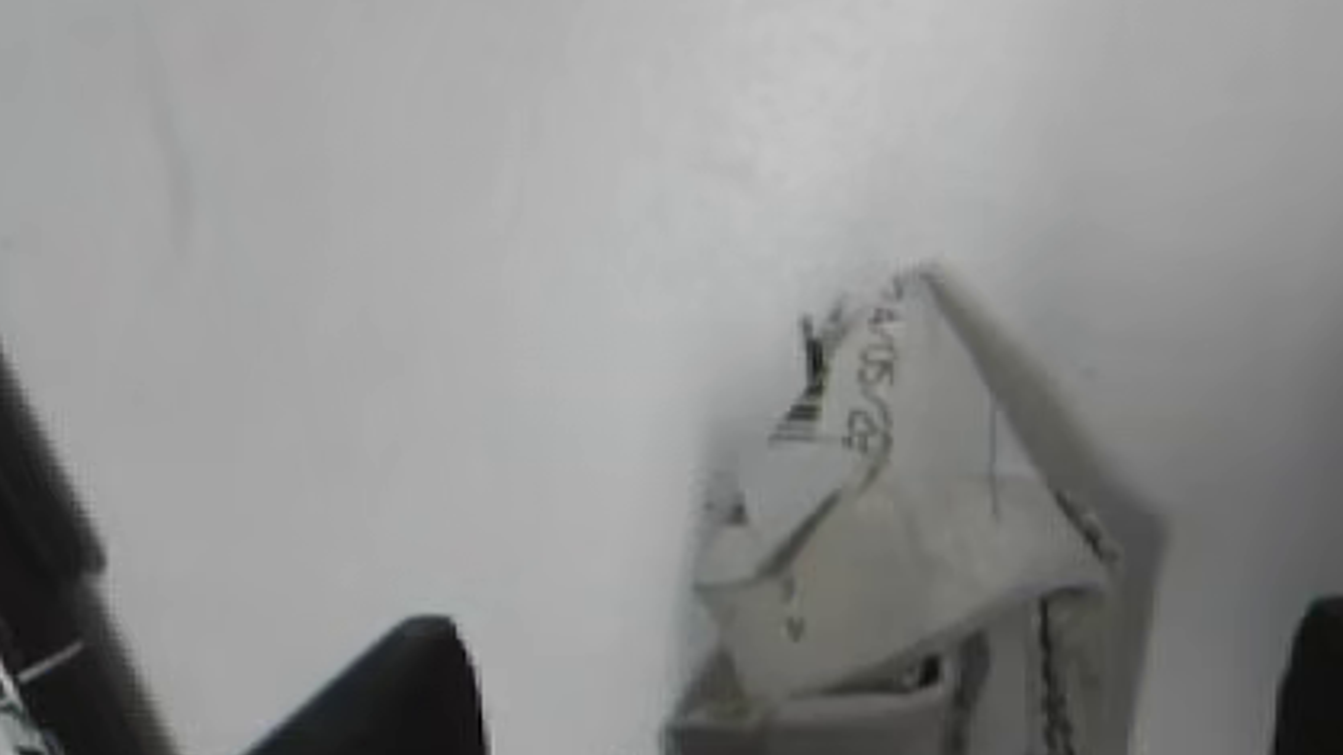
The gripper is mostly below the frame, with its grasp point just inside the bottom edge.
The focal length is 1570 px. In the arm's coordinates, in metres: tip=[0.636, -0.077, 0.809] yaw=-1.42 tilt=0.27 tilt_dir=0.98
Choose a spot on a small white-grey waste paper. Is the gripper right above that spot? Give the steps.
Small white-grey waste paper: at (875, 743)
Where the gripper would land: (899, 698)
Error right in the picture ~ -0.002 m
Error up in the picture ~ -0.004 m
Picture right, in the arm's axes = (cos(yaw), sin(yaw)) = (cos(-1.42), sin(-1.42)) = (0.150, -0.989)
Picture up, in the arm's axes = (-sin(yaw), cos(yaw)) = (0.989, 0.150)
Move = error right * picture right + error up * picture up = -0.002 * (0.150, -0.989) + (-0.004) * (0.989, 0.150) = (-0.004, 0.001) m
New position = tip + move = (0.636, -0.077) + (-0.004, 0.001) = (0.632, -0.076) m
Length of the move = sqrt((-0.004)**2 + 0.001**2) = 0.004 m
Lined up (within 0.02 m)? 0.004 < 0.02, so yes
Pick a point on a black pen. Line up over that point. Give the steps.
Black pen: at (4, 557)
Where the gripper would land: (899, 698)
Error right in the picture ~ -0.094 m
Error up in the picture ~ 0.000 m
Picture right, in the arm's axes = (cos(yaw), sin(yaw)) = (cos(-1.42), sin(-1.42)) = (0.150, -0.989)
Picture up, in the arm's axes = (-sin(yaw), cos(yaw)) = (0.989, 0.150)
Move = error right * picture right + error up * picture up = -0.094 * (0.150, -0.989) + 0.000 * (0.989, 0.150) = (-0.014, 0.093) m
New position = tip + move = (0.636, -0.077) + (-0.014, 0.093) = (0.622, 0.016) m
Length of the move = sqrt((-0.014)**2 + 0.093**2) = 0.094 m
Lined up before moving (within 0.02 m)? 0.094 >= 0.02, so no
